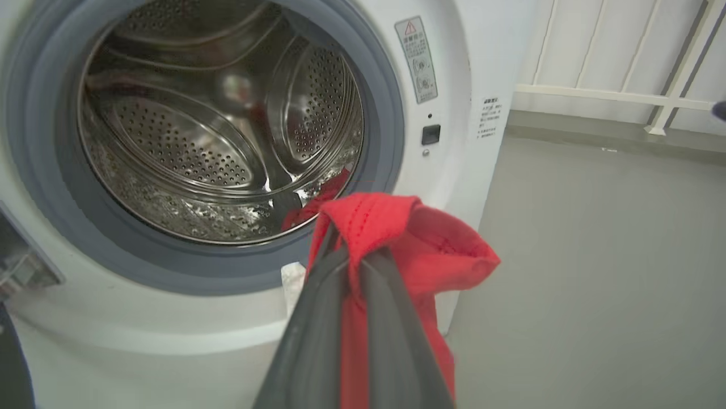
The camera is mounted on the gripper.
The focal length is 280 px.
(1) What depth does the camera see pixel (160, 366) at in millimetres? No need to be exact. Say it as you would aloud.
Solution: Three hundred forty-three millimetres
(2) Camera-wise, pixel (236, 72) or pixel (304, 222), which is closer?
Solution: Pixel (304, 222)
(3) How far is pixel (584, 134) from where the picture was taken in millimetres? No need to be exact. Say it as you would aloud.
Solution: One thousand four hundred ninety-three millimetres
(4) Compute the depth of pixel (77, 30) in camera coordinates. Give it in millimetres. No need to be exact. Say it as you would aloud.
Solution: One hundred seventy-six millimetres
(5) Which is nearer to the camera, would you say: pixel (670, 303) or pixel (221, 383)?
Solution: Pixel (221, 383)
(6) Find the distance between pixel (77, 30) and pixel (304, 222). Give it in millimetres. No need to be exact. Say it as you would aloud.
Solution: Three hundred sixteen millimetres
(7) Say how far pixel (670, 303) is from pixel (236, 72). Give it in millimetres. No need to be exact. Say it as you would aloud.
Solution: One thousand one hundred thirty-six millimetres
